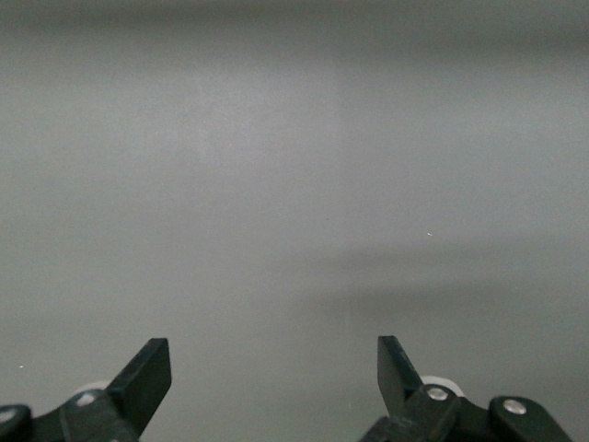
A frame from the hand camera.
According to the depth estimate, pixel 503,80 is 53.8 cm from the camera.
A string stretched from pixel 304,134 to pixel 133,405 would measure 48.1 cm.
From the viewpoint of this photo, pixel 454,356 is 60.1 cm away.
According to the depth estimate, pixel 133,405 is 11.9 cm from the camera.
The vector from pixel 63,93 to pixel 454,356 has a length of 76.1 cm.
